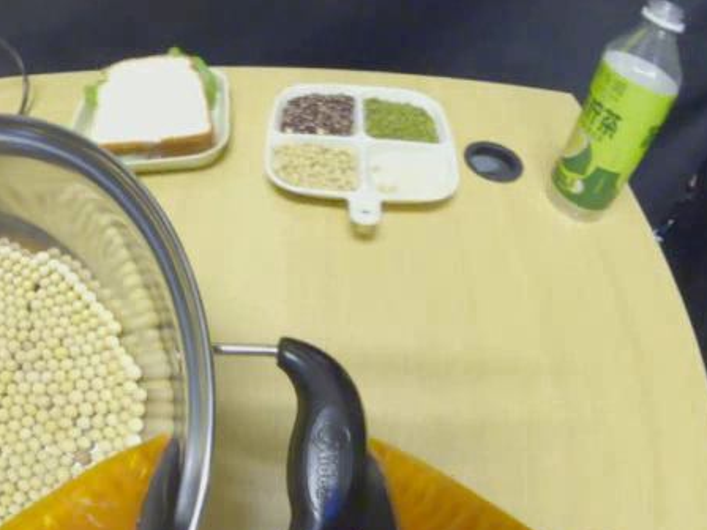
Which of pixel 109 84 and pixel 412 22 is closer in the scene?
pixel 109 84

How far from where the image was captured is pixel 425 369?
31.9cm

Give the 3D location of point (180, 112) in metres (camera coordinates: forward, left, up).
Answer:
(0.400, 0.145, 0.149)

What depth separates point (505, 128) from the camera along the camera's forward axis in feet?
1.621

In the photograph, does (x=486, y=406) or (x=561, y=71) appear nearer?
(x=486, y=406)

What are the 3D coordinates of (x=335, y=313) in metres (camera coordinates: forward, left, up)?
(0.338, 0.012, -0.037)

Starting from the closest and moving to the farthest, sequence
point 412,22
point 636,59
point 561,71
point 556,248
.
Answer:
point 636,59, point 556,248, point 412,22, point 561,71

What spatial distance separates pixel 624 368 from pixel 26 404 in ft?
1.222

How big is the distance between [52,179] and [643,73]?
373mm

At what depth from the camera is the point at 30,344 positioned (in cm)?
18.6

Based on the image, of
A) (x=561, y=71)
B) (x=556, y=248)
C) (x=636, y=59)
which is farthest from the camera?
(x=561, y=71)

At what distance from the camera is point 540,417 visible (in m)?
0.303

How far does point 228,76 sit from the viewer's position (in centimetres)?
50.5

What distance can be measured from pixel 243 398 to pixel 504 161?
0.334 meters

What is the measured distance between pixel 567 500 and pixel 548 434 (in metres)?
0.052

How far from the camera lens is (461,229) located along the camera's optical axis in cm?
39.8

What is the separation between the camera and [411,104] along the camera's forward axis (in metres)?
0.479

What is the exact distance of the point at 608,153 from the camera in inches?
13.95

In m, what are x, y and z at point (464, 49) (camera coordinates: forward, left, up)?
(0.641, -0.168, 0.333)

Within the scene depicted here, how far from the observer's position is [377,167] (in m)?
0.416

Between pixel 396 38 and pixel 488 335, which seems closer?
pixel 488 335

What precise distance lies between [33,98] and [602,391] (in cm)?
63.0

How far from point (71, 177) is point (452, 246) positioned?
285mm
